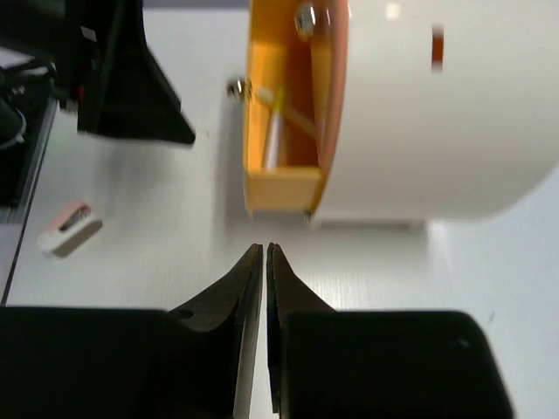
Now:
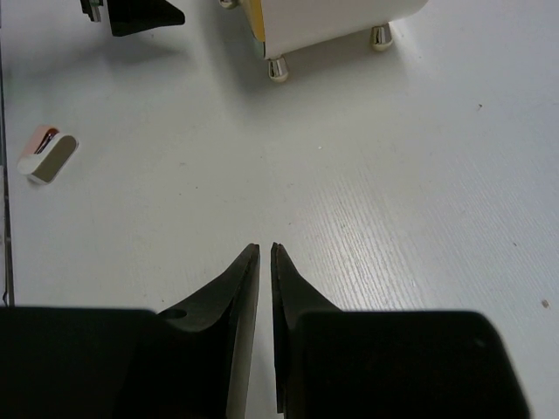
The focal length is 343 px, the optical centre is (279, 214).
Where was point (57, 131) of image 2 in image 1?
[88, 211]
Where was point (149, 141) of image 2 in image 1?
[173, 249]
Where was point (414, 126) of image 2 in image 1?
hidden
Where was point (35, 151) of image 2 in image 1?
[59, 226]
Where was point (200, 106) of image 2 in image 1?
[232, 229]
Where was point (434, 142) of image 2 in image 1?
hidden
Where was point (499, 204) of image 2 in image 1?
out of view
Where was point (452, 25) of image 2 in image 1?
[481, 229]
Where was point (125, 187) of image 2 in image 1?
[135, 290]
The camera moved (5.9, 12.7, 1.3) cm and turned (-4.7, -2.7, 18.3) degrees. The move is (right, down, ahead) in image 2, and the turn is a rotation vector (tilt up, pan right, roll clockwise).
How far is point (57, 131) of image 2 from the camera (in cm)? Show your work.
In image 1: (88, 211)
Lens distortion: small
Corrected for the turn = (88, 211) rotated by (4.7, 2.7, -18.3) degrees = (113, 240)
Shift in y = 240 - 131 = 109 px
Pixels from centre = 240 - 214 = 26 px
Depth = (focal length * move down - pixels from centre * move ahead) / shift = (343 * 12.7 - 26 * 1.3) / 109 = (4356.1 - 33.8) / 109 = 4322.3 / 109 = 39.7 cm
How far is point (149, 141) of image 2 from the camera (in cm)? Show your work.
In image 1: (173, 249)
Lens distortion: small
Corrected for the turn = (173, 249) rotated by (4.7, 2.7, -18.3) degrees = (203, 249)
Shift in y = 249 - 141 = 108 px
Pixels from centre = 249 - 214 = 35 px
Depth = (focal length * move down - pixels from centre * move ahead) / shift = (343 * 12.7 - 35 * 1.3) / 108 = (4356.1 - 45.5) / 108 = 4310.6 / 108 = 39.9 cm
